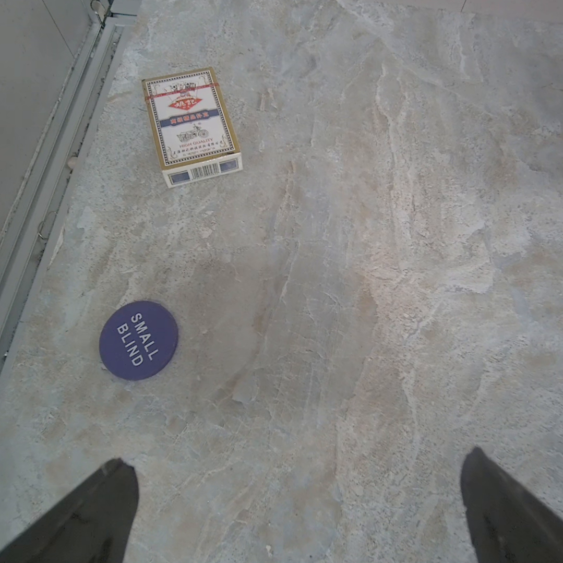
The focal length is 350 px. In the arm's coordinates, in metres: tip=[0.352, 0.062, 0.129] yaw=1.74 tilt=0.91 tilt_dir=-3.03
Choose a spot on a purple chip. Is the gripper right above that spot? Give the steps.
Purple chip: pixel (138, 339)
Spot straight below the gripper: (287, 459)
Offset right in the picture: about -0.095 m
Offset up in the picture: about 0.063 m
Picture right, in the arm's axes = (cos(yaw), sin(yaw)) = (cos(1.74), sin(1.74)) = (-0.168, 0.986)
Picture up, in the arm's axes = (-sin(yaw), cos(yaw)) = (-0.986, -0.168)
Move = offset right * picture right + offset up * picture up = -0.095 * (-0.168, 0.986) + 0.063 * (-0.986, -0.168) = (-0.046, -0.104) m
Goal = tip + move = (0.352, 0.062) + (-0.046, -0.104) = (0.306, -0.042) m
Distance to move = sqrt((-0.046)^2 + (-0.104)^2) = 0.114 m
Lined up (within 0.02 m)? 0.114 >= 0.02, so no
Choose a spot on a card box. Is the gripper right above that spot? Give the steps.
Card box: pixel (191, 128)
Spot straight below the gripper: (287, 459)
Offset right in the picture: about -0.077 m
Offset up in the picture: about 0.211 m
Picture right, in the arm's axes = (cos(yaw), sin(yaw)) = (cos(1.74), sin(1.74)) = (-0.168, 0.986)
Picture up, in the arm's axes = (-sin(yaw), cos(yaw)) = (-0.986, -0.168)
Move = offset right * picture right + offset up * picture up = -0.077 * (-0.168, 0.986) + 0.211 * (-0.986, -0.168) = (-0.195, -0.111) m
Goal = tip + move = (0.352, 0.062) + (-0.195, -0.111) = (0.157, -0.049) m
Distance to move = sqrt((-0.195)^2 + (-0.111)^2) = 0.224 m
Lined up (within 0.02 m)? 0.224 >= 0.02, so no
